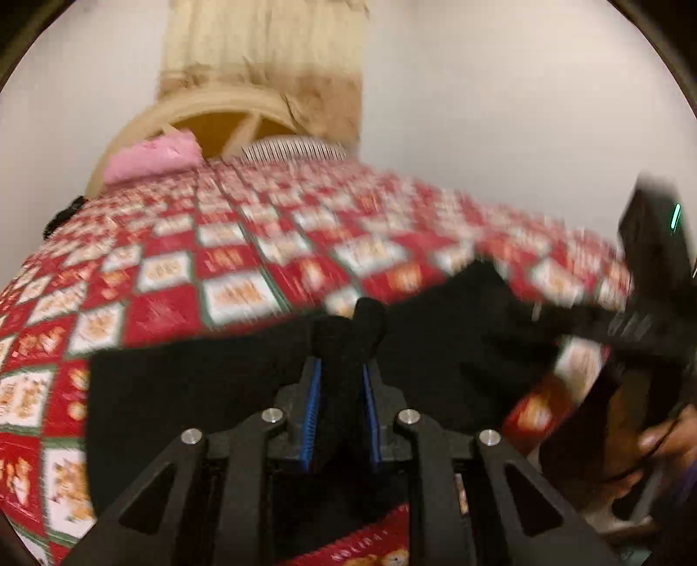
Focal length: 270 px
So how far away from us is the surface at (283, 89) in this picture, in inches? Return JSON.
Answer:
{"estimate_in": 56.3}
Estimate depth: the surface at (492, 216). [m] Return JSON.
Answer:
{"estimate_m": 0.596}
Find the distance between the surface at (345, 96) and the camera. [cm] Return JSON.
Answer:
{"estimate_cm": 158.8}
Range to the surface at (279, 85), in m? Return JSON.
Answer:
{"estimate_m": 1.401}
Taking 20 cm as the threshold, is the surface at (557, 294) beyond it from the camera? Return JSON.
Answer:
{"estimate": true}
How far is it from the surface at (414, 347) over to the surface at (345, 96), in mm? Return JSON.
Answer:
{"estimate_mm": 2073}
